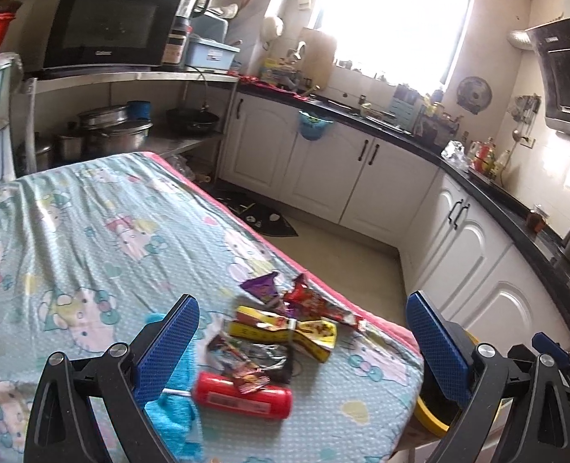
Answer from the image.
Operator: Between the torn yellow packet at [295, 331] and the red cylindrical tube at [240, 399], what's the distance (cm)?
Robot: Roughly 10.3 cm in a straight line.
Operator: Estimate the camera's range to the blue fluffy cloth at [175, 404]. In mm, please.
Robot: I'd estimate 170 mm.
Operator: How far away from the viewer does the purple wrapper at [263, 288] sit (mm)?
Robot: 315 mm from the camera.
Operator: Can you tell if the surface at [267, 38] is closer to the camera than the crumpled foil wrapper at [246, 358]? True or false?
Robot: False
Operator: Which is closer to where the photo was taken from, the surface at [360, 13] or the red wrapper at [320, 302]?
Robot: Should be the red wrapper at [320, 302].
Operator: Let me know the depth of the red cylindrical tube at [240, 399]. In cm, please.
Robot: Looks like 19.1 cm.
